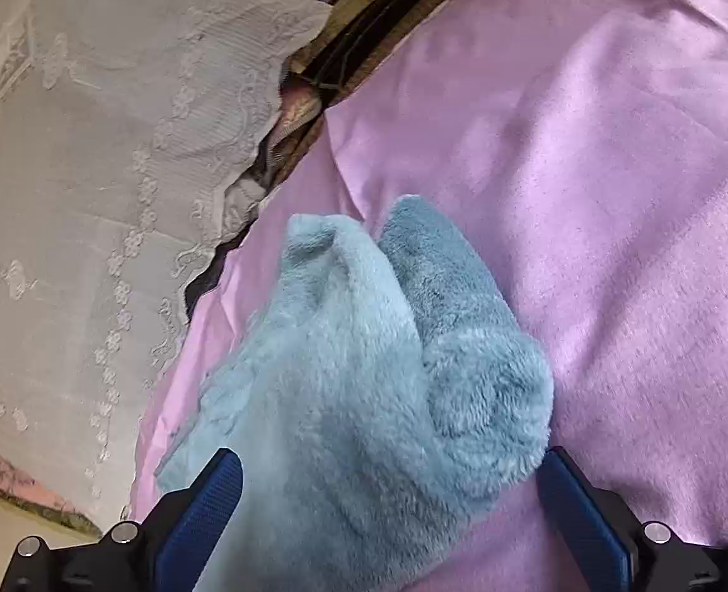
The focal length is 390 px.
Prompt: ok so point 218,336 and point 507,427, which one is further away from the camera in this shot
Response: point 218,336

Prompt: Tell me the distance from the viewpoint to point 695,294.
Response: 2.9 in

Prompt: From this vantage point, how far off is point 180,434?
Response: 11.9 in

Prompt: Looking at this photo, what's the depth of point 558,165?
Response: 5.5 in

